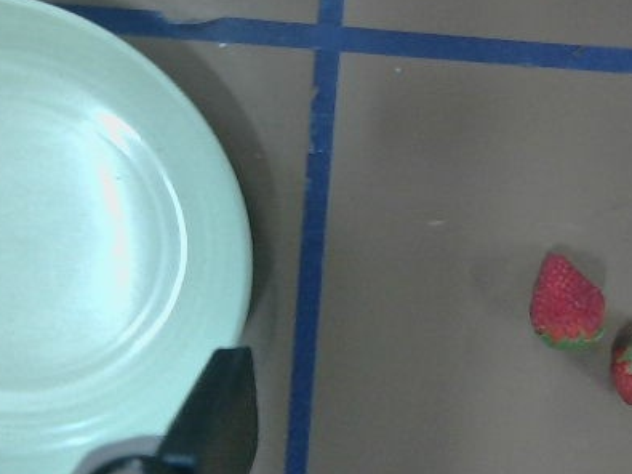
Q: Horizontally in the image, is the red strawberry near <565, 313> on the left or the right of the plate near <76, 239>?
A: Right.
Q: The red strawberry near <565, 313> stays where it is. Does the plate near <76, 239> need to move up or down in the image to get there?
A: Down.
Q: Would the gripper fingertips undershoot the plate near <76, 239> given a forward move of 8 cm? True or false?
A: True.
